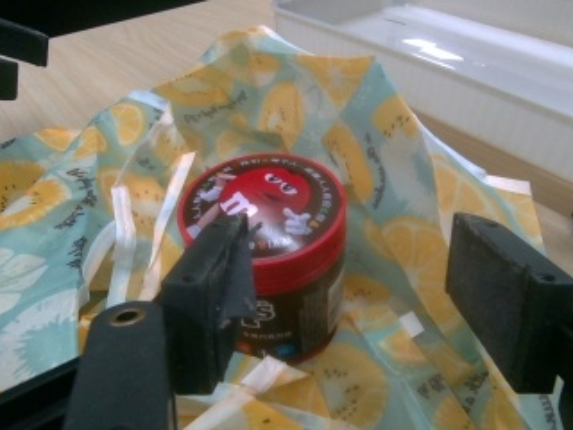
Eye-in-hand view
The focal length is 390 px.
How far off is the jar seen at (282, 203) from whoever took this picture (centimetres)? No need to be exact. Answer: 15cm
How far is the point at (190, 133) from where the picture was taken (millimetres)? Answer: 272mm
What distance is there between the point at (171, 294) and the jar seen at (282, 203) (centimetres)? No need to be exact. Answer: 8cm
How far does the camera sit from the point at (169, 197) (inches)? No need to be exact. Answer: 8in
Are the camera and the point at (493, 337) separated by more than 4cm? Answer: yep
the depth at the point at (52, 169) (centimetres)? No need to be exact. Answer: 21cm
